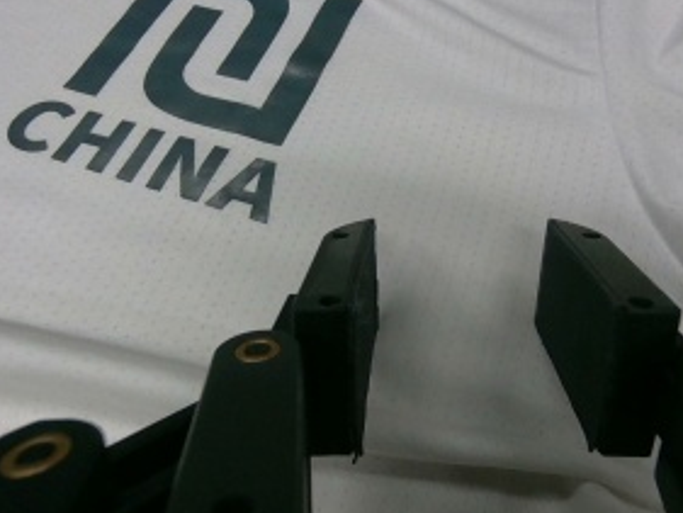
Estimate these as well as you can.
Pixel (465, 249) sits 4.7 in from the camera.
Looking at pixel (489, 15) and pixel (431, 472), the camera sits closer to pixel (431, 472).
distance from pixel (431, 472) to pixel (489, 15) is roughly 4.9 in
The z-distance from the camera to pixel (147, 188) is 5.3 in.
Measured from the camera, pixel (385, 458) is 3.9 in away.
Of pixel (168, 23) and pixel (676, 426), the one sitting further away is pixel (168, 23).
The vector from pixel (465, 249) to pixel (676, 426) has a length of 2.4 in.
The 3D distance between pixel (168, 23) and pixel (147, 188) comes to 2.3 in.
